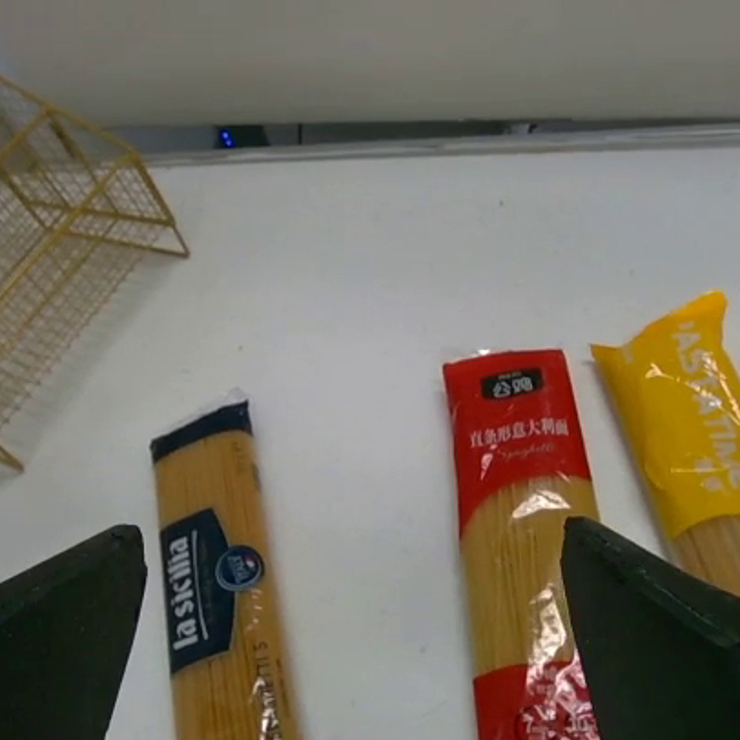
> If the camera image were flipped horizontally, on which side of the yellow pack at [704, 447] would the red pack at [522, 463] appear, left or right?
A. left B. right
B
> Suppose someone rolled the red pack at [522, 463] directly at the yellow pack at [704, 447]. Would it head toward the right or left of the photo?
A. left B. right
B
